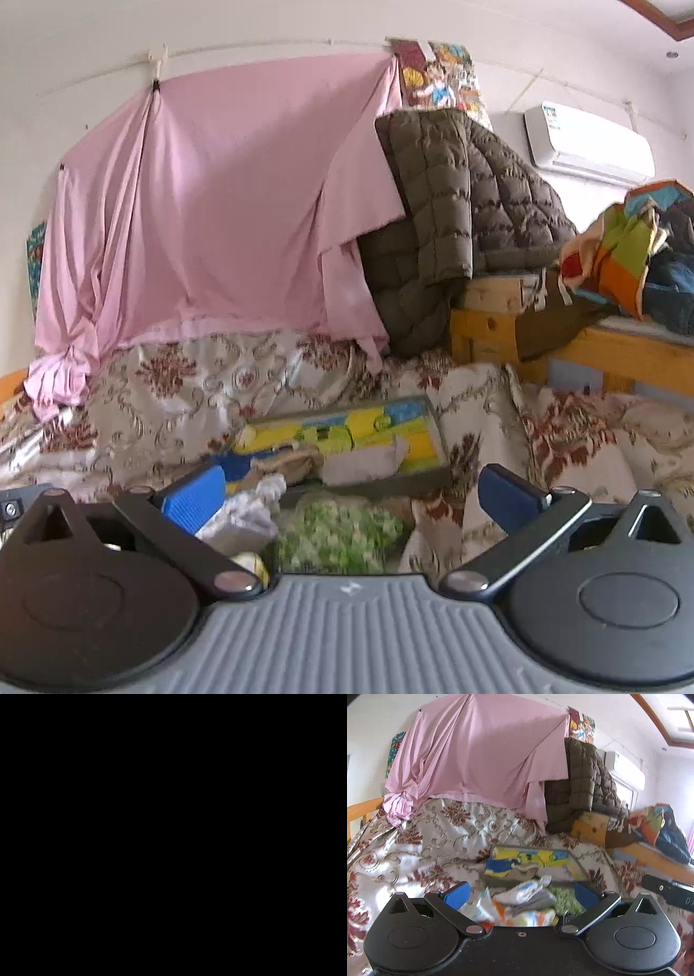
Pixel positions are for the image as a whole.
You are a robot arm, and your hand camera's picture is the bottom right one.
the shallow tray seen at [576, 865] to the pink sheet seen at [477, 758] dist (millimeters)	937
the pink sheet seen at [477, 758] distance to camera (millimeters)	988
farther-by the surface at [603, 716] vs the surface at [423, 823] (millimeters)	699
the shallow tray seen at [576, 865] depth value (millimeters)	645
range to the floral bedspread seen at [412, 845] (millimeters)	487
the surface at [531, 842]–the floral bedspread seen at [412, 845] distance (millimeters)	548
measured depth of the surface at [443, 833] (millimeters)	615
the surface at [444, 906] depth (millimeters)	74
